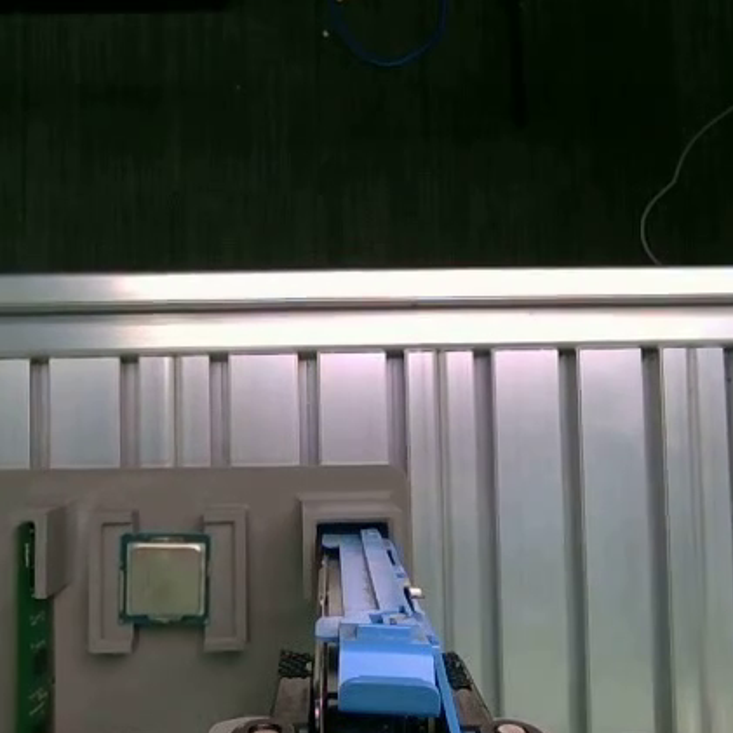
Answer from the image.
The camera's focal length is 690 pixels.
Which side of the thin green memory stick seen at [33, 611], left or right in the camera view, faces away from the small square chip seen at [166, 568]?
left
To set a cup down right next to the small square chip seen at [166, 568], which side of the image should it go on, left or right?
left
